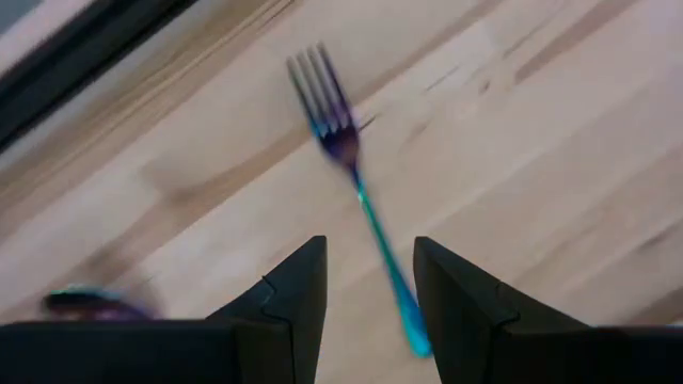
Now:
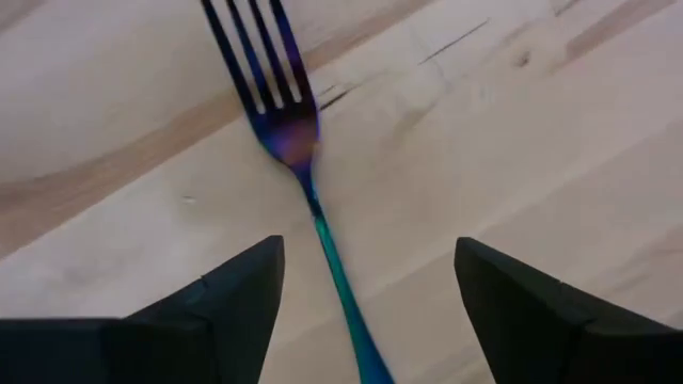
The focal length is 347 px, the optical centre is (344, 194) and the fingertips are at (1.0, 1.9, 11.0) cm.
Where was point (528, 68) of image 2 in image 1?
[488, 93]
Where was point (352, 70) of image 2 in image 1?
[378, 104]
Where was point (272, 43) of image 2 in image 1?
[328, 92]
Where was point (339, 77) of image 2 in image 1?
[370, 109]
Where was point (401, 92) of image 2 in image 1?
[409, 115]
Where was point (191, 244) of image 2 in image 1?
[282, 222]
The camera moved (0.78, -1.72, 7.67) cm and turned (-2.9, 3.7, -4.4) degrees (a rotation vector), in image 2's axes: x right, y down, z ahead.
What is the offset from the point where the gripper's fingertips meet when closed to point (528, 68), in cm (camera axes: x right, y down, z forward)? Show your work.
Same point in image 1: (488, 93)
Lens distortion: small
Without the rotation = (488, 93) rotated by (2.9, -3.7, 4.4) degrees = (472, 87)
Disparity in x = 472 − 528 = -56 px
Pixels from centre = 472 − 344 = 128 px
Depth = (focal length × move right − pixels from centre × move ahead) / disparity = (347 × 0.78 − 128 × 7.67) / (-56) = (270.66 − 981.76) / (-56) = -711.1 / (-56) = 12.7 cm
Right of the camera = (x − centre x) × depth / focal length = (528 − 344) × 12.7 / 347 = 6.7 cm
Down from the camera = (y − centre y) × depth / focal length = (68 − 194) × 12.7 / 347 = -4.6 cm
Offset = (right, down, depth) − fingertips = (6.7, -4.6, 12.7) − (1.0, 1.9, 11.0) = (5.7, -6.5, 1.7) cm
Between the fingers? no
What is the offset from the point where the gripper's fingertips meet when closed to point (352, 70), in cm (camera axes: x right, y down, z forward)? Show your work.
Same point in image 1: (378, 104)
Lens distortion: small
Without the rotation = (378, 104) rotated by (2.9, -3.7, 4.4) degrees = (363, 88)
Disparity in y = 88 − 70 = 18 px
Pixels from centre = 88 − 194 = -106 px
Depth = (focal length × move down − pixels from centre × move ahead) / disparity = (347 × (-1.72) − (-106) × 7.67) / 18 = (-596.84 − (-813.02)) / 18 = 216.18 / 18 = 12.0 cm
Right of the camera = (x − centre x) × depth / focal length = (352 − 344) × 12.0 / 347 = 0.3 cm
Down from the camera = (y − centre y) × depth / focal length = (70 − 194) × 12.0 / 347 = -4.3 cm
Offset = (right, down, depth) − fingertips = (0.3, -4.3, 12.0) − (1.0, 1.9, 11.0) = (-0.7, -6.2, 1.0) cm
Between the fingers? no
